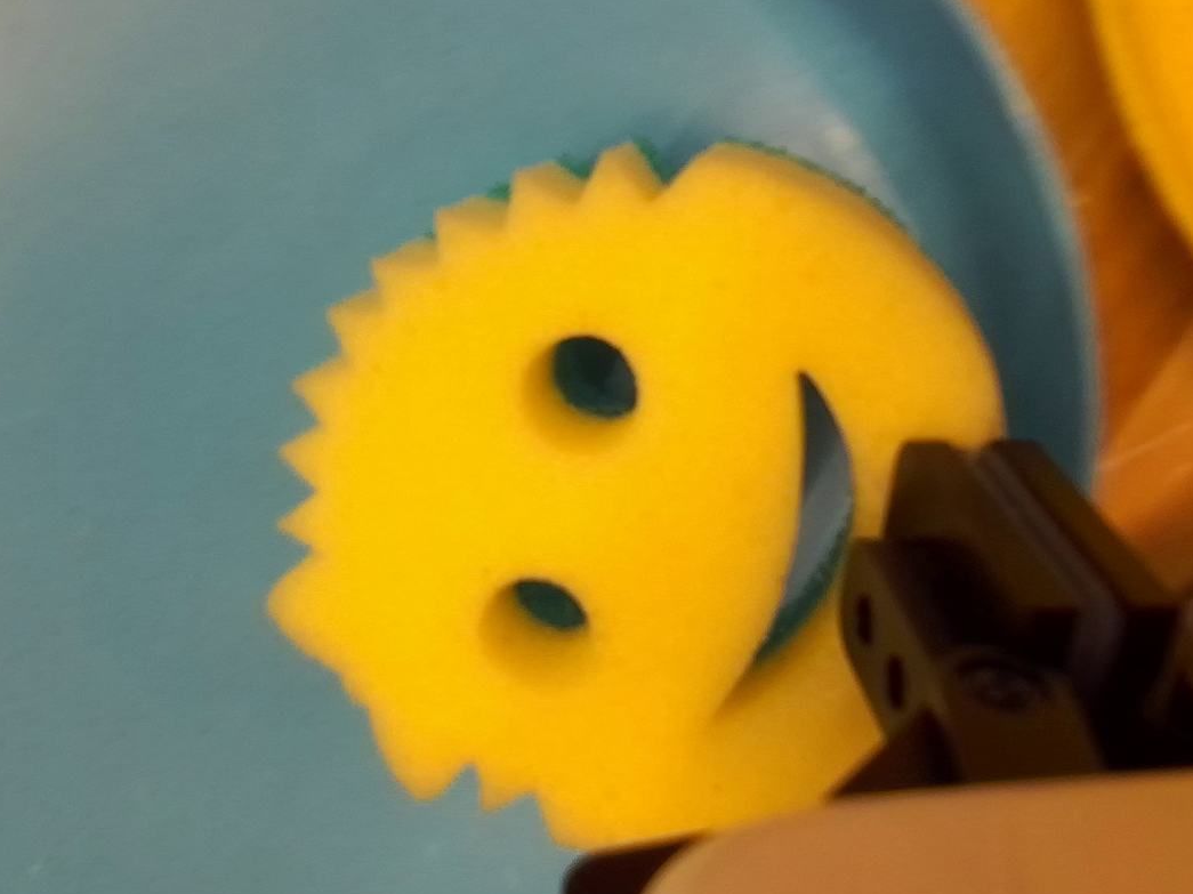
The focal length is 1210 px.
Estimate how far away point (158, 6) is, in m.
0.18
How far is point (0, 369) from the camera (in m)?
0.20
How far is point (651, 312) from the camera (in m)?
0.16
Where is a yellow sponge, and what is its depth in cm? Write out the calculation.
Pixel: (543, 522)
Edge pixels: (488, 802), (752, 148)
Size in the image = sqrt((752 - 488)^2 + (802 - 148)^2) = 705 px
Actual size ≈ 9.7 cm
Distance from the camera = focal length * actual size / size in the image = 1210 * 9.7 / 705 = 16.6 cm
